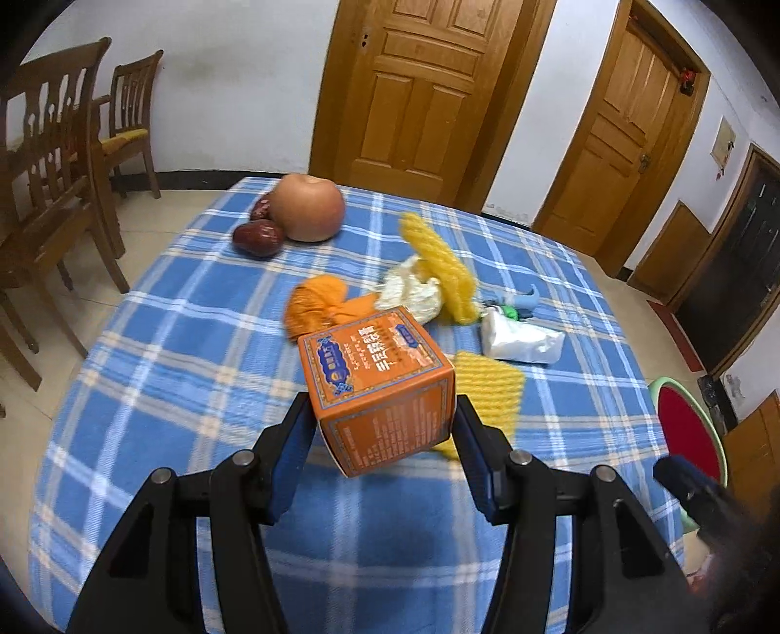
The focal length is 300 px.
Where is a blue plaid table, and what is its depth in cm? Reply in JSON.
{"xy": [171, 342], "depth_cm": 17.3}
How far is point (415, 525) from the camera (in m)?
0.134
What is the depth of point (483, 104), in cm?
125.7
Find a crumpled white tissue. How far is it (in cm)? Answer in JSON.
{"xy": [415, 293], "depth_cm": 19.3}
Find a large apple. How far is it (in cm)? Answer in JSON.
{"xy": [307, 208], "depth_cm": 24.4}
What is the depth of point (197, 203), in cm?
130.5
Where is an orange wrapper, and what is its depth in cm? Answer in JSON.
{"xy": [320, 305], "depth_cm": 20.1}
